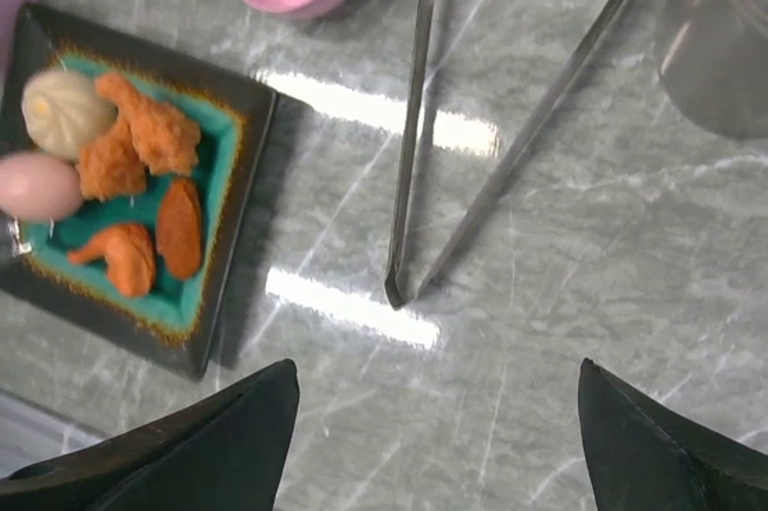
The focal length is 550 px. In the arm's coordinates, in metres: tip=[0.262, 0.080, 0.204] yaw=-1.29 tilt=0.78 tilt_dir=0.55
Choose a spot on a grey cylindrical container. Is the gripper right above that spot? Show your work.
Grey cylindrical container: pixel (763, 47)
Spot straight below the gripper: (530, 298)
Error right in the image: about 0.091 m
Error up in the image: about 0.099 m
Image right, in the arm's axes = (cos(yaw), sin(yaw)) = (cos(-1.29), sin(-1.29)) = (0.277, -0.961)
Image up, in the arm's axes = (-sin(yaw), cos(yaw)) = (0.961, 0.277)
Move = error right * image right + error up * image up = 0.091 * (0.277, -0.961) + 0.099 * (0.961, 0.277) = (0.120, -0.060) m
New position = tip + move = (0.262, 0.080) + (0.120, -0.060) = (0.382, 0.020) m
Distance to move = sqrt(0.120^2 + (-0.060)^2) = 0.134 m
Lined up (within 0.02 m)? 0.134 >= 0.02, so no
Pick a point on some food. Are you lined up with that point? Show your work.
Food: pixel (118, 158)
Spot straight below the gripper: (530, 298)
Error right in the image: about -0.264 m
Error up in the image: about 0.090 m
Image right, in the arm's axes = (cos(yaw), sin(yaw)) = (cos(-1.29), sin(-1.29)) = (0.277, -0.961)
Image up, in the arm's axes = (-sin(yaw), cos(yaw)) = (0.961, 0.277)
Move = error right * image right + error up * image up = -0.264 * (0.277, -0.961) + 0.090 * (0.961, 0.277) = (0.013, 0.279) m
New position = tip + move = (0.262, 0.080) + (0.013, 0.279) = (0.275, 0.359) m
Distance to move = sqrt(0.013^2 + 0.279^2) = 0.279 m
Lined up (within 0.02 m)? 0.279 >= 0.02, so no
